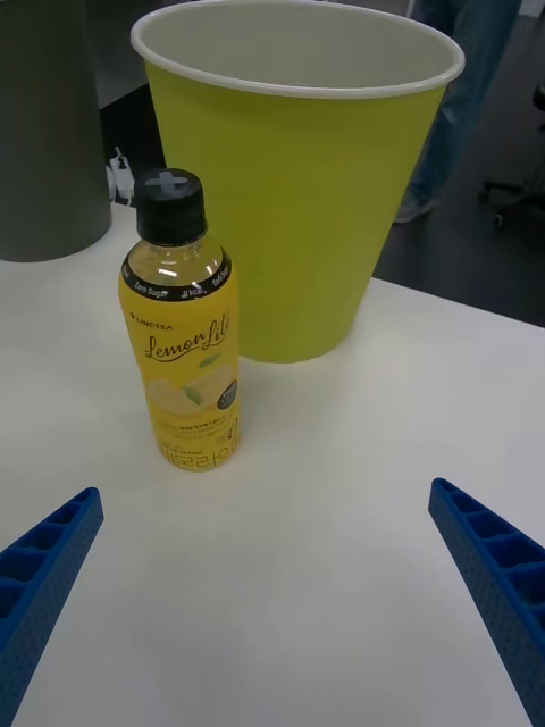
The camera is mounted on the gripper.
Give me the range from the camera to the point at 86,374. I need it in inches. 15.1
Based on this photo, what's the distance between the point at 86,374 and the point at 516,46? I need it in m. 4.200
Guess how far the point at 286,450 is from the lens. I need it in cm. 34.3
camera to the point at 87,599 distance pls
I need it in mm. 268
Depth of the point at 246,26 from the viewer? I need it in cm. 34.3
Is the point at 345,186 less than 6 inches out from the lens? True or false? False.
